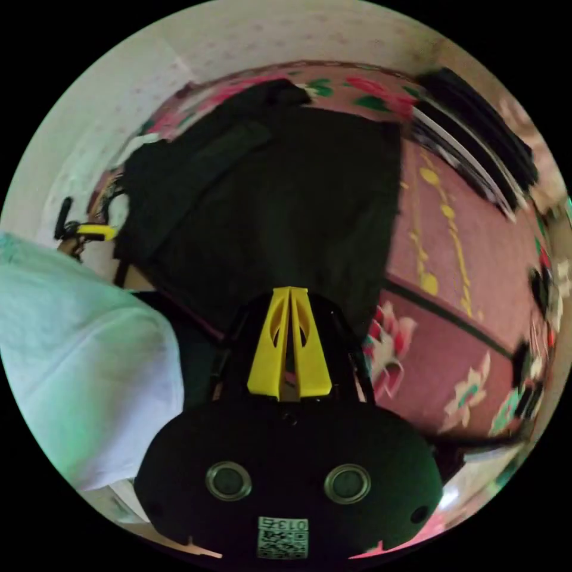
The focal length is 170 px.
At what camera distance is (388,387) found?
0.253m

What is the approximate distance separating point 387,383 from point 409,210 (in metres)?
0.333

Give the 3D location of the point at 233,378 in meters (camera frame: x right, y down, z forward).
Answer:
(-0.023, 0.036, 0.063)

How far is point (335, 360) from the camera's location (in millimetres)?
70

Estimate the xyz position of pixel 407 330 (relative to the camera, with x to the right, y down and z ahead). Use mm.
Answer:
(213, 69, 251)

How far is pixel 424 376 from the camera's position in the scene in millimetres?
236

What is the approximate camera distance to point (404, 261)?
257 millimetres

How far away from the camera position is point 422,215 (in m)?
0.249

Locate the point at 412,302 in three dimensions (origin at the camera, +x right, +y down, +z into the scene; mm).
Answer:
(220, 19, 251)

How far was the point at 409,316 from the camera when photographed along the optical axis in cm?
25.2

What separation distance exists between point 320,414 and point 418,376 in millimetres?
329

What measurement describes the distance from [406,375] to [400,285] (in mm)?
170

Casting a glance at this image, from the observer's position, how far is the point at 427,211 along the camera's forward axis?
0.246m

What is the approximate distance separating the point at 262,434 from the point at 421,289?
0.326 meters

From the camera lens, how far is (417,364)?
24.2 cm

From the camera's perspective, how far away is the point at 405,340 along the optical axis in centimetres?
25.2

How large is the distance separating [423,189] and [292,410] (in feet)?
1.425

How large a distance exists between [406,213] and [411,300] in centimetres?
16.7
